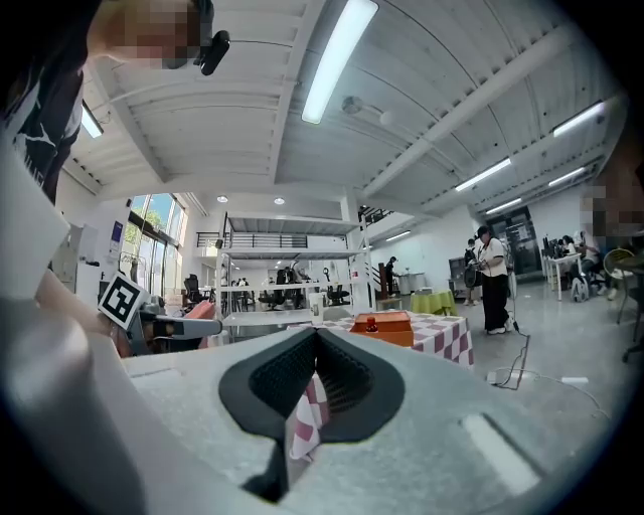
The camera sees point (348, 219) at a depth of 2.8 meters.
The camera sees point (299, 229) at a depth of 2.3 meters.
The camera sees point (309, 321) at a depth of 1.6 meters.
